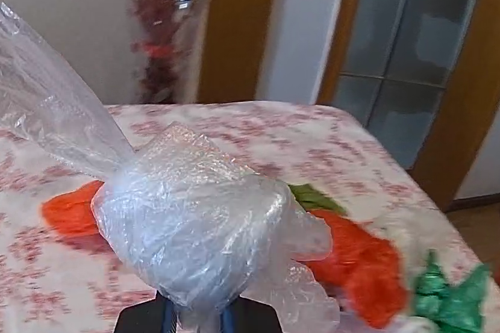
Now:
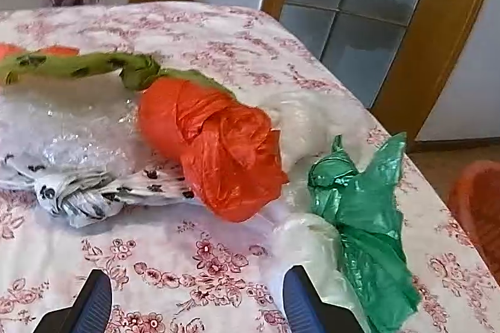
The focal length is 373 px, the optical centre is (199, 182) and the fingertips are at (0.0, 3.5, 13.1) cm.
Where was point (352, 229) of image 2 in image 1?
[449, 325]
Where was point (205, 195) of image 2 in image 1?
[361, 311]
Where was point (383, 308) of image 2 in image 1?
out of view
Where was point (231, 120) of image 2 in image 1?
[375, 255]
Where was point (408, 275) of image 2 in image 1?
out of view
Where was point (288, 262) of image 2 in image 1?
out of view
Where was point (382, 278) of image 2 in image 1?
out of view
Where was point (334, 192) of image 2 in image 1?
[434, 299]
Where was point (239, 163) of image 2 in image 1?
[383, 288]
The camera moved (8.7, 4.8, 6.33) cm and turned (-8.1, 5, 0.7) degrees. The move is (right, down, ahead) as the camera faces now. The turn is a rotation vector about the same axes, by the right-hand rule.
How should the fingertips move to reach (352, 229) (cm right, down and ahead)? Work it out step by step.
Match in image 1: (449, 325)
Lens distortion: too large to triangulate
Depth ≈ 17.9 cm
Right of the camera ≈ 7.9 cm
Down from the camera ≈ 2.4 cm
Offset = (right, down, depth) - fingertips = (7.9, 2.4, 17.9) - (0.0, 3.5, 13.1) = (7.9, -1.1, 4.8) cm
Is that point where the fingertips would close? no
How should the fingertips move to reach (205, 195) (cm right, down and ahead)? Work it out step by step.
Match in image 1: (361, 311)
Lens distortion: too large to triangulate
Depth ≈ 17.6 cm
Right of the camera = (x - centre x) × depth / focal length = (205 - 199) × 17.6 / 373 = 0.3 cm
Down from the camera = (y - centre y) × depth / focal length = (195 - 182) × 17.6 / 373 = 0.6 cm
Offset = (right, down, depth) - fingertips = (0.3, 0.6, 17.6) - (0.0, 3.5, 13.1) = (0.3, -2.9, 4.5) cm
Is that point where the fingertips would close? no
